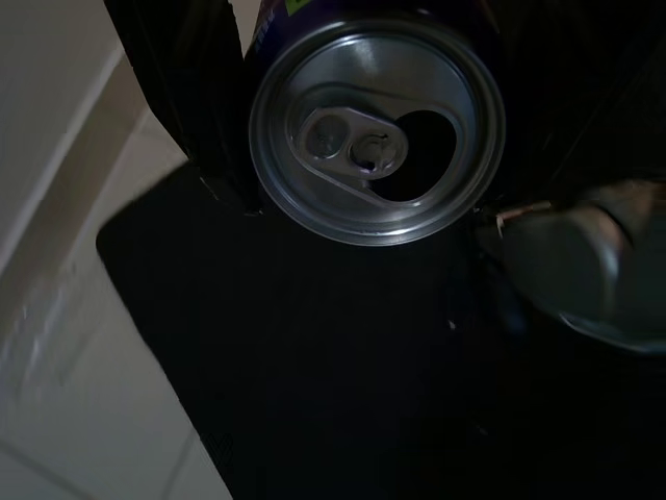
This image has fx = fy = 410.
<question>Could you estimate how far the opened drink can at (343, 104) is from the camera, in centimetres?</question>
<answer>Close to 7.7 cm.</answer>
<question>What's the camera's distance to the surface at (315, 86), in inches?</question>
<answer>Depth: 2.9 in.</answer>
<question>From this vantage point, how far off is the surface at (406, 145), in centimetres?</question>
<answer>I'd estimate 8.1 cm.</answer>
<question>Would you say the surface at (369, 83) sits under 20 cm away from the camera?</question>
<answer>Yes</answer>
